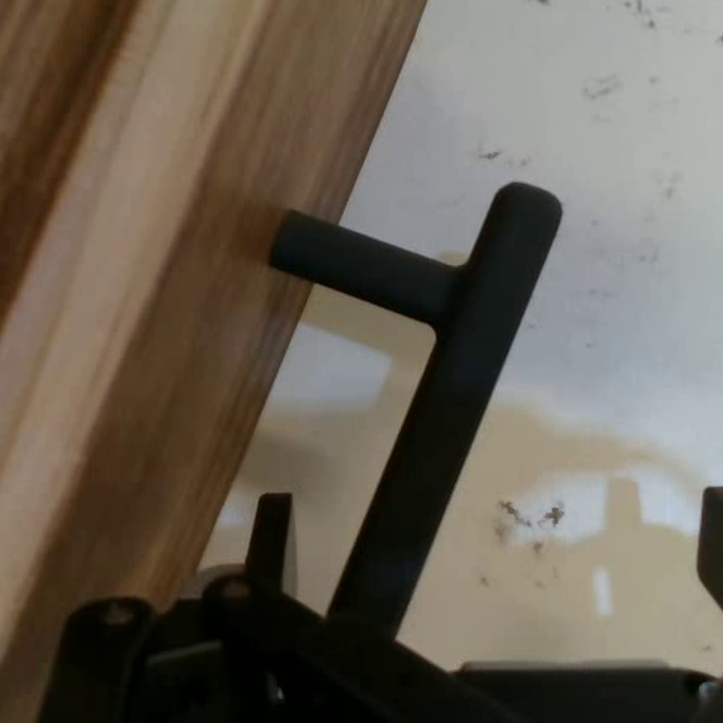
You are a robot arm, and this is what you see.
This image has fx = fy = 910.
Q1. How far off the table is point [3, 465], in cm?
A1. 12.1cm

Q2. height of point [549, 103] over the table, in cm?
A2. 0.0cm

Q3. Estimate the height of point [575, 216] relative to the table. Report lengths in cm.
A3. 0.0cm

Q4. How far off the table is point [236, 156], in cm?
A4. 10.9cm

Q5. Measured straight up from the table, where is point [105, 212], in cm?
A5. 12.3cm

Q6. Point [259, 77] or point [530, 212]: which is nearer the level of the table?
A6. point [530, 212]

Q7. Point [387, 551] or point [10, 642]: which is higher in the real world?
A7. point [10, 642]

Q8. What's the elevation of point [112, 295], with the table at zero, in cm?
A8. 12.1cm

